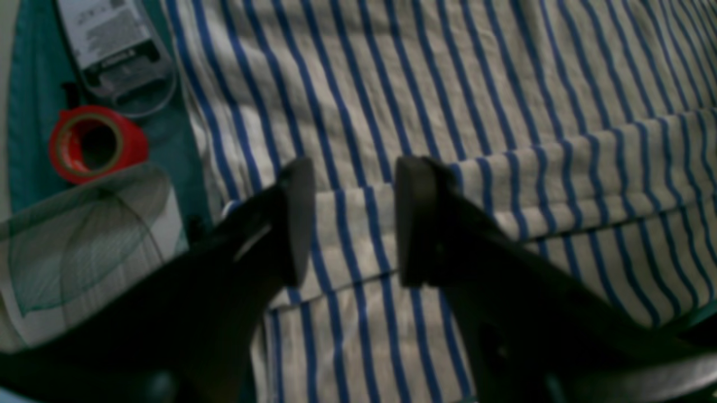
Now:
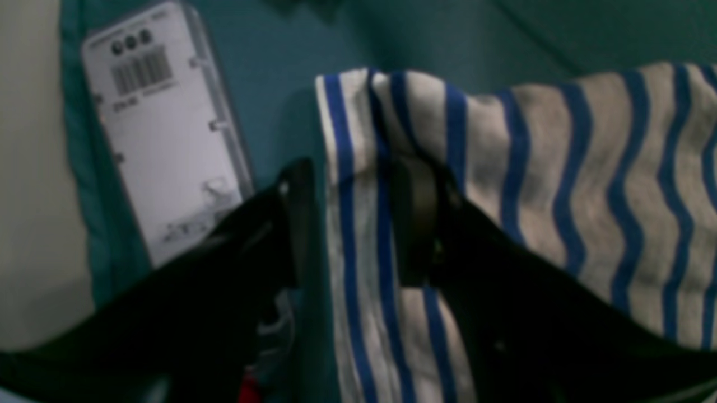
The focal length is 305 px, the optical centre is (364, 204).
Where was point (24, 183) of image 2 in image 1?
out of view
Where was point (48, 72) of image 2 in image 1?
out of view
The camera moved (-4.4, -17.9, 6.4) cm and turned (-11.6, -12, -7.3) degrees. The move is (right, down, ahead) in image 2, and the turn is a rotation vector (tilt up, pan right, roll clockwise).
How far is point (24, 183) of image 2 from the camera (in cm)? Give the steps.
In image 1: out of view, so can't triangulate
Depth by eye ≈ 15.3 cm
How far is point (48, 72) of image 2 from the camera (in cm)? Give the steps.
In image 1: out of view, so can't triangulate
Depth by eye ≈ 14.4 cm
